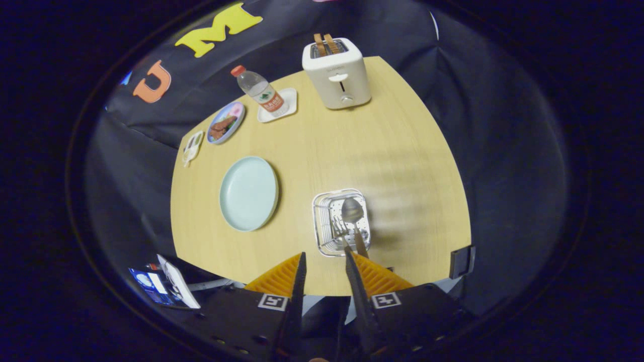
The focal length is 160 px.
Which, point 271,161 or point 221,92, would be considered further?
point 221,92

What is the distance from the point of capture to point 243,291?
63 millimetres

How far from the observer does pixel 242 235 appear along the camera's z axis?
371mm

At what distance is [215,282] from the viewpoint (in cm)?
89.0

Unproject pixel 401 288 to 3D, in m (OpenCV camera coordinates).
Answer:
(0.046, 0.075, 0.071)

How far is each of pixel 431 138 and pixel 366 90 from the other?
195mm

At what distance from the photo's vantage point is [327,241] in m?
0.311

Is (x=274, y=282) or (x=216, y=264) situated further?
(x=216, y=264)

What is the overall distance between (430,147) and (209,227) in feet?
2.242

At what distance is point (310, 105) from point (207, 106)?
67.1 centimetres

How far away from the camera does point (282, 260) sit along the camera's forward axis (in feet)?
1.068

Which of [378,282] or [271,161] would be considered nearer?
[378,282]

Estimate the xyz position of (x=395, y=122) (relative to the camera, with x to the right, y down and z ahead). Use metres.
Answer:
(0.162, -0.165, 0.335)

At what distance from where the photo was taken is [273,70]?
52.3 centimetres

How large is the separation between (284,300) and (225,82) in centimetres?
89.3

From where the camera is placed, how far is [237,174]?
1.360 ft

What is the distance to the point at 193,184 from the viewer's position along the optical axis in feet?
1.610
